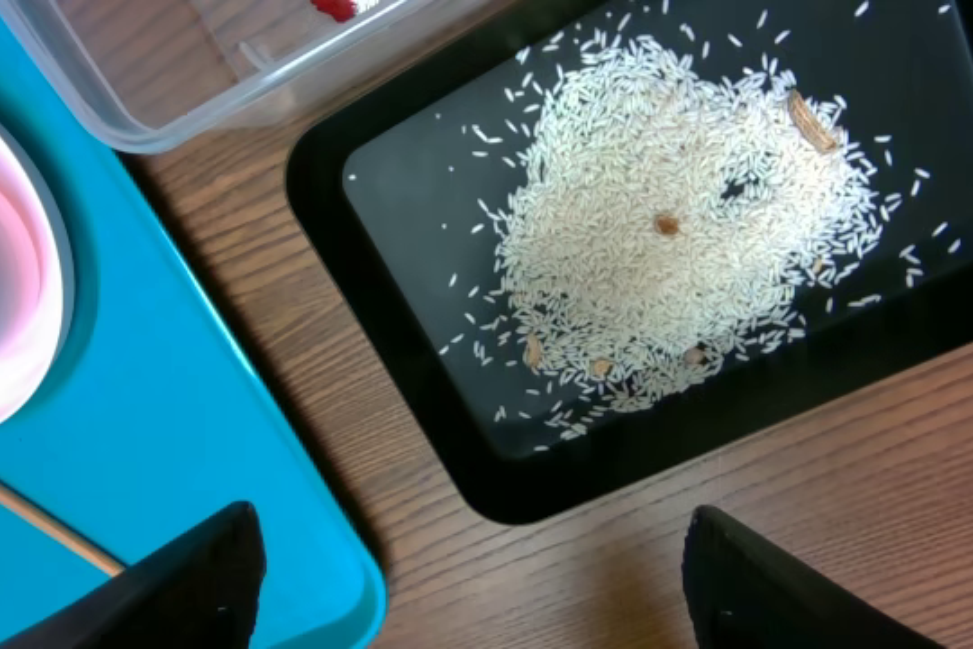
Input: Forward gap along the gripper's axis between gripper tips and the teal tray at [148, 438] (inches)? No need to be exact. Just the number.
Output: 7
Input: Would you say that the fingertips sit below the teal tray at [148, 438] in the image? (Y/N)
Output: Y
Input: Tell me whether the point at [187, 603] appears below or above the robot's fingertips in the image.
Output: below
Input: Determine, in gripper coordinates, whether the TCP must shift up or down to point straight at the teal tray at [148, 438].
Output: down
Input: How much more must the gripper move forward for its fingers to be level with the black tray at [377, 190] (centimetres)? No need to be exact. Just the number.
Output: 19
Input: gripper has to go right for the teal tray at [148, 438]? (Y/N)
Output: N
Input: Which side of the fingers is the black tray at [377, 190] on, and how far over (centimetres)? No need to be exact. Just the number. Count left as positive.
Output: +4
